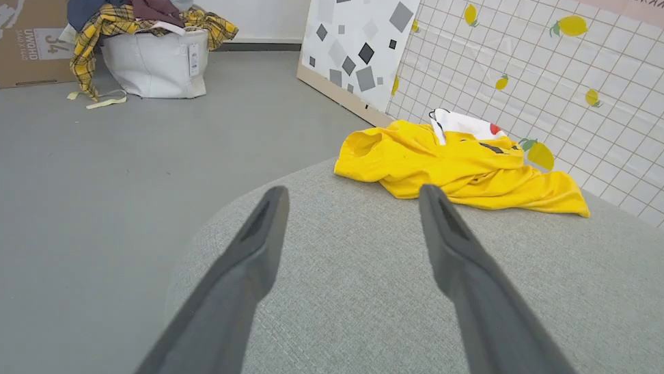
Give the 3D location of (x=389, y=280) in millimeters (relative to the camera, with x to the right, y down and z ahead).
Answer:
(48, 78, 281)

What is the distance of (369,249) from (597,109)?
87.7 centimetres

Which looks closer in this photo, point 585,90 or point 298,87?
point 585,90

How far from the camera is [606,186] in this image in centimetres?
86.3

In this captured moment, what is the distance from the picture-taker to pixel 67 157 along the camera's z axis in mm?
877

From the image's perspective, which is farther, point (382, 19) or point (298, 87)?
point (298, 87)

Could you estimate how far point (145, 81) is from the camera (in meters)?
1.141

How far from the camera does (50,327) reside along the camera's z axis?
1.808ft

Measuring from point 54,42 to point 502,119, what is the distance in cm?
143.2

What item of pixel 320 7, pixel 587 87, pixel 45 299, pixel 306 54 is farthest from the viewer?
pixel 306 54

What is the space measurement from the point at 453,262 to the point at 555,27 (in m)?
1.042

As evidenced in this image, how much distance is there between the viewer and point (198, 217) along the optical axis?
2.649 feet

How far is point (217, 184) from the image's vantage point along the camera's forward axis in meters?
0.913

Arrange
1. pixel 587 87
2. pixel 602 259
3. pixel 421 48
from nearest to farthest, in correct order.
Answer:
1. pixel 602 259
2. pixel 587 87
3. pixel 421 48

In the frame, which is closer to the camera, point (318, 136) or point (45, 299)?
point (45, 299)

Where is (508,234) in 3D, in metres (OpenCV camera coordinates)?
(0.184, 0.050, 0.344)

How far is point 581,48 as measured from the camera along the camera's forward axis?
0.814m

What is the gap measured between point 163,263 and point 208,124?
586 mm

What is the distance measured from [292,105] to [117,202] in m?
0.781

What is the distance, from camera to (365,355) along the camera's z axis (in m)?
0.237

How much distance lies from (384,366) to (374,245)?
10.5 centimetres

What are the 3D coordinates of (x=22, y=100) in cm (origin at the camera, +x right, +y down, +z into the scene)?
(-98.9, -27.7, 104.6)

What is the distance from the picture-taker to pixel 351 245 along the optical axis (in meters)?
0.307
